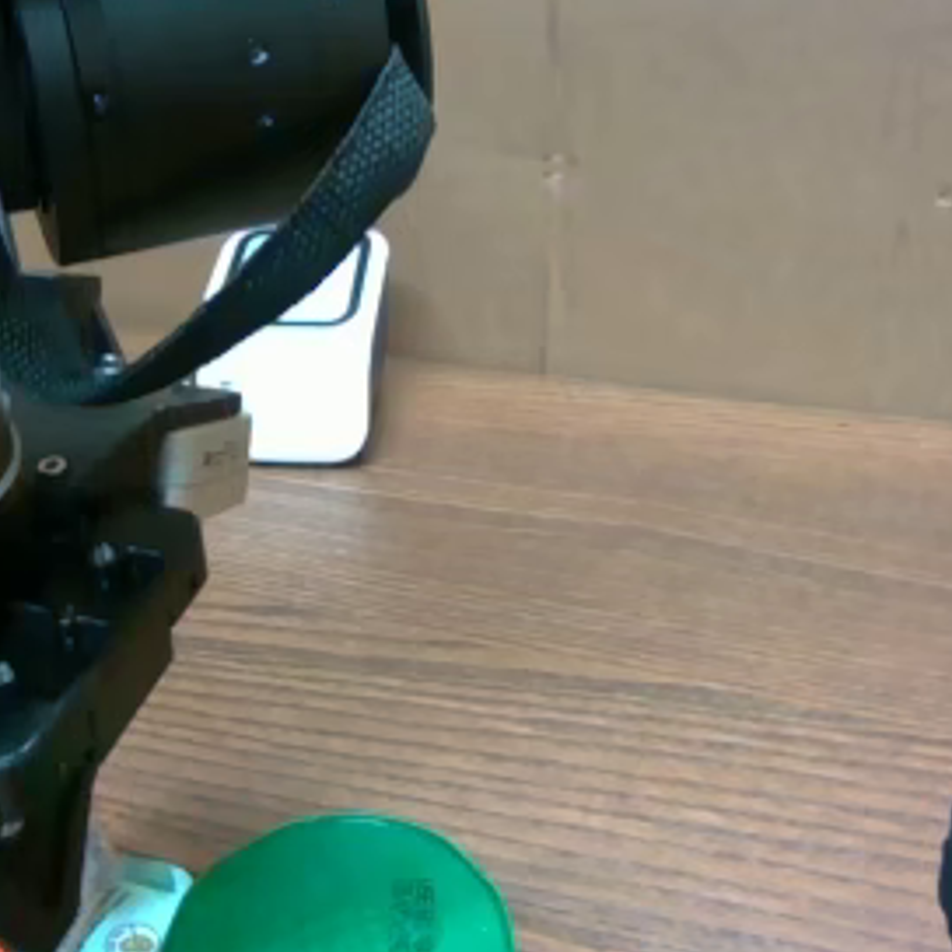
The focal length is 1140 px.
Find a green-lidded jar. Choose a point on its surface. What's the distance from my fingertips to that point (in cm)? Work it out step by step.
Where the fingertips would meet: pixel (403, 828), depth ≈ 9.5 cm
Green-lidded jar: pixel (341, 943), depth ≈ 20.6 cm
Ahead = object depth − fingertip depth = 20.6 − 9.5 = 11.1 cm
Right of the fingertips ≈ -1.2 cm
Down from the fingertips ≈ 6.2 cm
Straight-line distance = √(ahead² + right² + down²) = √(11.1² + (-1.2)² + 6.2²) = 12.8 cm
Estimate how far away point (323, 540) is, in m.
0.494
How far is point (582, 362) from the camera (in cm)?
64.5
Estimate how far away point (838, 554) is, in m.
0.473
